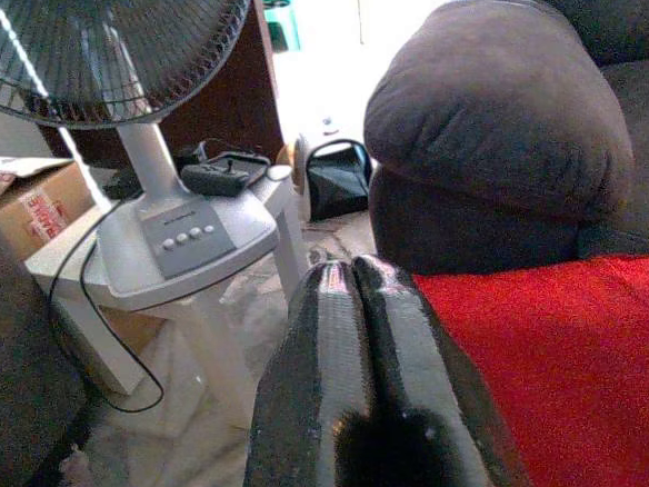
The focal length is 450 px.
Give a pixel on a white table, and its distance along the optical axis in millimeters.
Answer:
(210,339), 624 millimeters

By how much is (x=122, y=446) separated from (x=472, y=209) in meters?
0.718

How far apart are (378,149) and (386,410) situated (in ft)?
1.301

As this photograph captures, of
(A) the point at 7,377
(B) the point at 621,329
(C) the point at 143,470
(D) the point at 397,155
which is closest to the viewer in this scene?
(B) the point at 621,329

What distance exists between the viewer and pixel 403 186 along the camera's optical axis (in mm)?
464

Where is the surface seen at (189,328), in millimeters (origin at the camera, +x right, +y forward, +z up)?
(-183, 603, -115)

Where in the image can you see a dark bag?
(336, 179)

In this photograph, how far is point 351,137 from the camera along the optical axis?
107.3 centimetres

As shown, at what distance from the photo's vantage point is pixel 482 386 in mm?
63

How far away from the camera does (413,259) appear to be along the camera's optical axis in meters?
0.540

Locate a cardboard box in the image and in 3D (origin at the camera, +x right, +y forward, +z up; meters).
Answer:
(31,197), at (-0.485, 0.735, 0.076)

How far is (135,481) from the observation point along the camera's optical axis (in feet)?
2.394

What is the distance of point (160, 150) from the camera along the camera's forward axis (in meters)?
0.610

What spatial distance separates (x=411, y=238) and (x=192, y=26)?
325 mm

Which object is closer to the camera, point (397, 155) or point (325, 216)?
point (397, 155)

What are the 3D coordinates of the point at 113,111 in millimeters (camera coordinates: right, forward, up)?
(-211, 448, 132)

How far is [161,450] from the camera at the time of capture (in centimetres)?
76.6

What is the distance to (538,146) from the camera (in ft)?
1.280

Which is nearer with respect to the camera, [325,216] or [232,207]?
[232,207]
